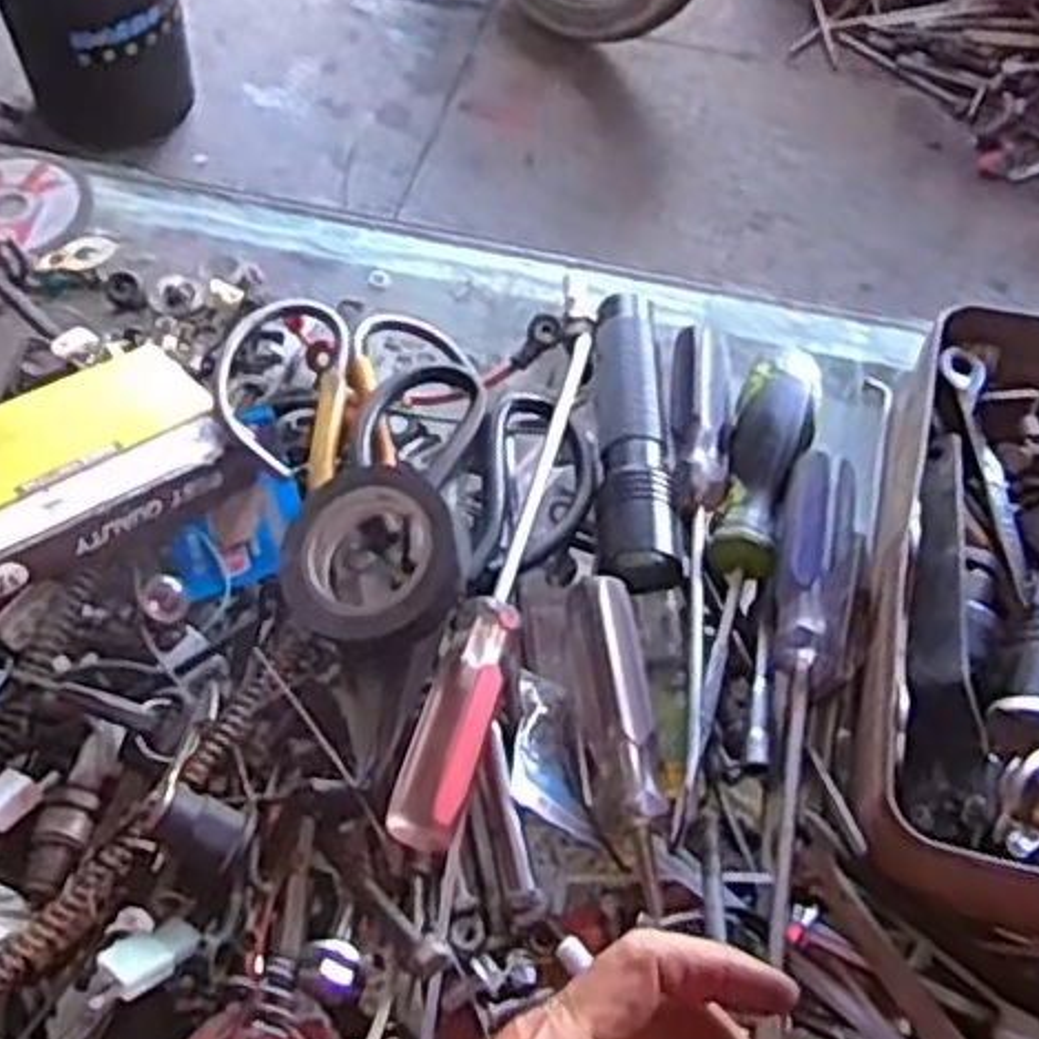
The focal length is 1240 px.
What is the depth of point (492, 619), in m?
0.460
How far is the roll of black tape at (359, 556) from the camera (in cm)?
46.2
